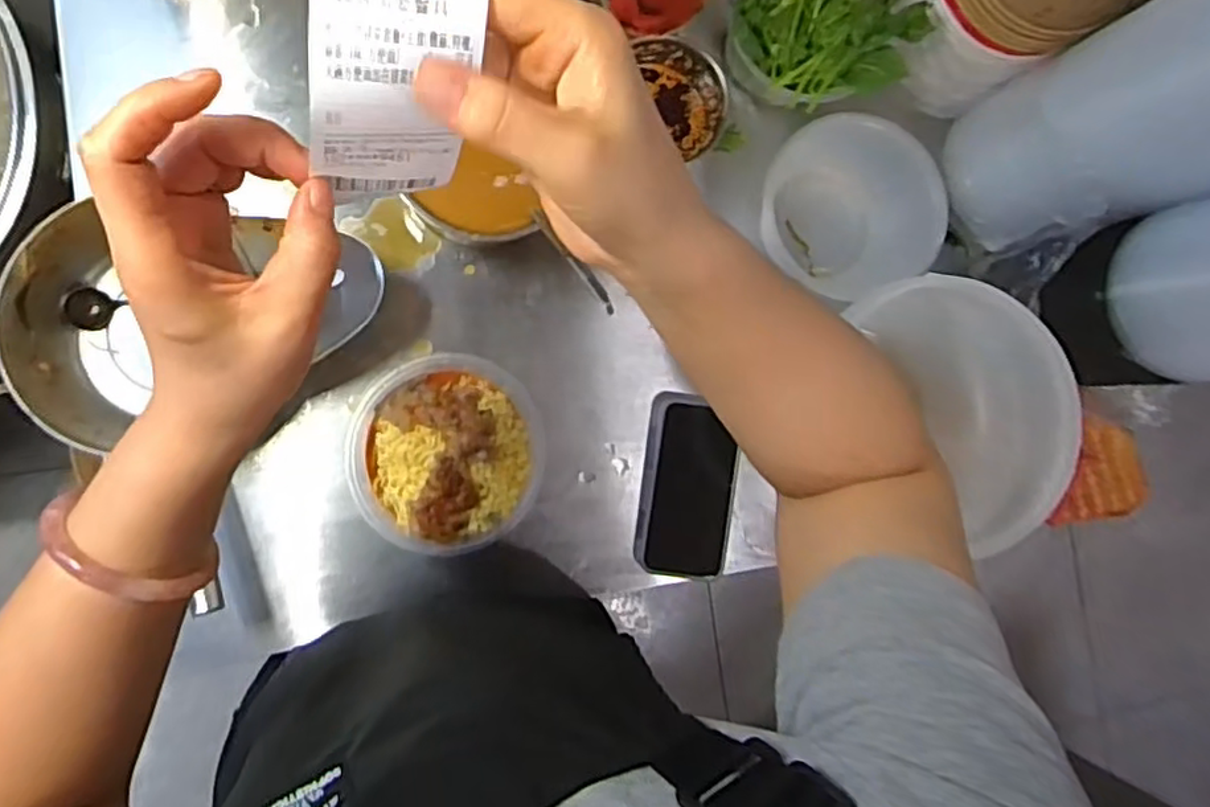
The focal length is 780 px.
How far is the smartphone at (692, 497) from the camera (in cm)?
73.0
